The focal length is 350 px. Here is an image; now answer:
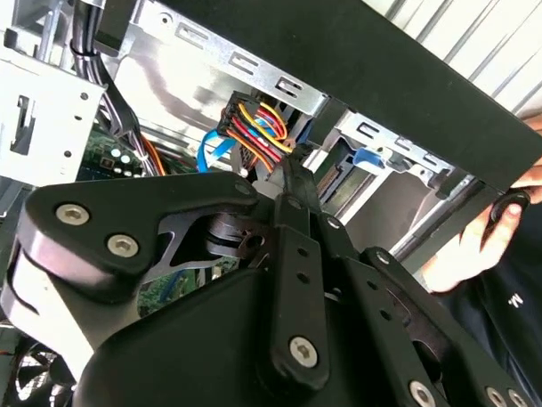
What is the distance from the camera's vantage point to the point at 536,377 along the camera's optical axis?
501 millimetres

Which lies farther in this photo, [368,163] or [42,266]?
[368,163]

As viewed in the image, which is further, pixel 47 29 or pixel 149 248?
pixel 47 29

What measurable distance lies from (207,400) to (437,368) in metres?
0.069

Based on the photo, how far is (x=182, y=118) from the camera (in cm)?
32.9

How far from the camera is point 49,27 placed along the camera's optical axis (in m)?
0.165

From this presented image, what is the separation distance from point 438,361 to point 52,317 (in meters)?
0.098

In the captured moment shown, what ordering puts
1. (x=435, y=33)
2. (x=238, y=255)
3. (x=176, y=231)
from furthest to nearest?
(x=435, y=33) > (x=238, y=255) > (x=176, y=231)

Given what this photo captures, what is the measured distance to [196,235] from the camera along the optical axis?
4.68 inches

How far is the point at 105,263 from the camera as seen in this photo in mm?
69

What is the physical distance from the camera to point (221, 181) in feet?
0.384

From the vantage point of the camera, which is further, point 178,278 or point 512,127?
point 178,278

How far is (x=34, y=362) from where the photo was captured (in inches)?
13.91

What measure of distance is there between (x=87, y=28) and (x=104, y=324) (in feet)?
0.434

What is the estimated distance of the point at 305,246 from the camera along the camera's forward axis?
0.101 meters

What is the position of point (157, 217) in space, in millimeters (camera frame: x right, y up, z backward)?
(-28, -4, -87)

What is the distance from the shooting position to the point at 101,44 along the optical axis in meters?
0.126

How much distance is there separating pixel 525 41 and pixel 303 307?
392 mm

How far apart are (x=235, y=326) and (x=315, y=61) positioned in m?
0.111

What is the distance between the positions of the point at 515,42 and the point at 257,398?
0.408 m

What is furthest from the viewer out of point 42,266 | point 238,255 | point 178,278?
point 178,278

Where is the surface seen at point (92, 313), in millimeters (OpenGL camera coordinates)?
(-35, -22, -69)

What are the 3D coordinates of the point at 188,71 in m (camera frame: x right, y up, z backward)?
(-0.072, 0.114, -0.303)
